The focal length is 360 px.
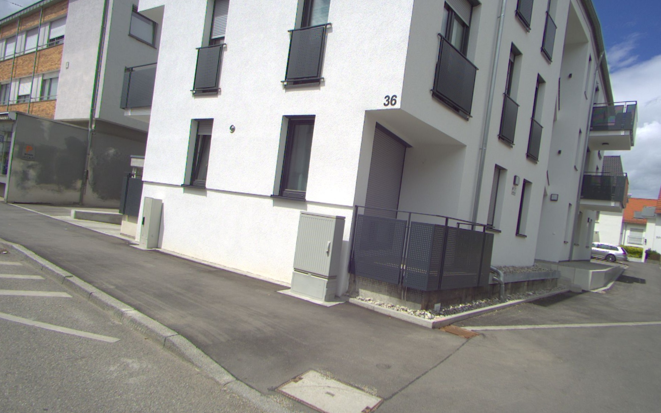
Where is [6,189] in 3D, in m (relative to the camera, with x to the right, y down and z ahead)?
(-12.53, -0.62, 14.34)

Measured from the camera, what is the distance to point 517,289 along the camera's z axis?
8.63 metres

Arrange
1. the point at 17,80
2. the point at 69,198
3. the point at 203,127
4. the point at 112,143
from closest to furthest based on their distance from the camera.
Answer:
the point at 203,127 → the point at 69,198 → the point at 112,143 → the point at 17,80

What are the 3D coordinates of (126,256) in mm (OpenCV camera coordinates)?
(-4343, 1018, 7786)

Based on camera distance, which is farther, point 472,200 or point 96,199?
point 96,199

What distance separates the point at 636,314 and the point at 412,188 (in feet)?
20.6

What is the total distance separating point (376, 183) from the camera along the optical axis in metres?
7.33

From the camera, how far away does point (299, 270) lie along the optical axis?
6.19m

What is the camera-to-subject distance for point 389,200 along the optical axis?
8123 millimetres

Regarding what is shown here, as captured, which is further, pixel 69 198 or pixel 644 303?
pixel 69 198

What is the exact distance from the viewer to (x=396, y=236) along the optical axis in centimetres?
588

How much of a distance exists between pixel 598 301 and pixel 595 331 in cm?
439

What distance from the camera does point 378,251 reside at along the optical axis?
602 centimetres

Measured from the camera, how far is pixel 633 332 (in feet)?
21.8

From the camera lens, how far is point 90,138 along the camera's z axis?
16.3 metres

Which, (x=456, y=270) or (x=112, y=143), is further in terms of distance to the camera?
(x=112, y=143)

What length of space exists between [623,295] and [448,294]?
371 inches

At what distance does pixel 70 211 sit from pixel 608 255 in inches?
1495

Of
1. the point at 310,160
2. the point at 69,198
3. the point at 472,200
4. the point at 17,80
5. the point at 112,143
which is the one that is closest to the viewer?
the point at 310,160

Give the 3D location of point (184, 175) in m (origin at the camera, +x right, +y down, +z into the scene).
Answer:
(-3.53, -0.71, 8.87)

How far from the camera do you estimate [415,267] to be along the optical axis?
222 inches

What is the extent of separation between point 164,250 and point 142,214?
4.47ft

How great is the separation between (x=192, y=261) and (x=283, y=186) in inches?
108
